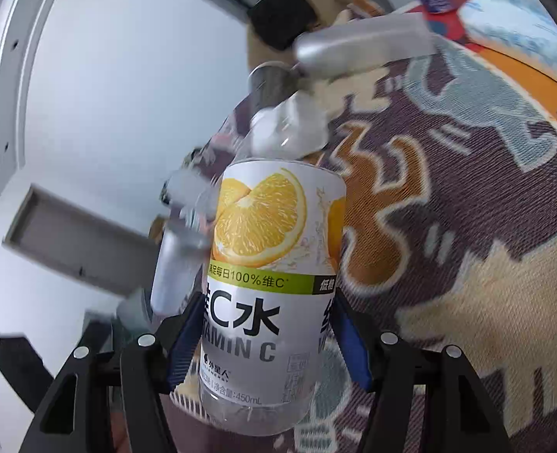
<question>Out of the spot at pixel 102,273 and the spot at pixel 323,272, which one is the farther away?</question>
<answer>The spot at pixel 102,273</answer>
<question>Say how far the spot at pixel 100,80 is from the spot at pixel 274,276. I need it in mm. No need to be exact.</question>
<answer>~2106 millimeters</answer>
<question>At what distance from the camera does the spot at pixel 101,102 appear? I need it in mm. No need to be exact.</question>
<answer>~1347 millimeters</answer>
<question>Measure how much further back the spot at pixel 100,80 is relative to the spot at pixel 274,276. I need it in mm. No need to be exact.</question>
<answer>~1106 millimeters</answer>
